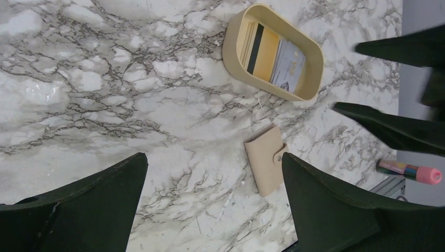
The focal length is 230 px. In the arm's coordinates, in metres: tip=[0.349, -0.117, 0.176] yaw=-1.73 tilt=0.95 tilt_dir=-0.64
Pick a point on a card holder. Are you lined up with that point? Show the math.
Card holder: at (266, 159)
Where the gripper would land if lowered vertically: (146, 136)
Offset right in the picture ≈ 0.188 m
Offset up in the picture ≈ -0.047 m
Picture right, in the arm's axes = (cos(yaw), sin(yaw)) = (cos(-1.73), sin(-1.73)) = (-0.159, -0.987)
Picture up, in the arm's axes = (-sin(yaw), cos(yaw)) = (0.987, -0.159)
Move = offset right × picture right + offset up × picture up = 0.188 × (-0.159, -0.987) + (-0.047) × (0.987, -0.159) = (-0.076, -0.178) m
Goal = tip + move = (0.349, -0.117) + (-0.076, -0.178) = (0.273, -0.295) m
Length of the move = √((-0.076)² + (-0.178)²) = 0.194 m
Lined up (within 0.02 m)? 0.194 ≥ 0.02, so no
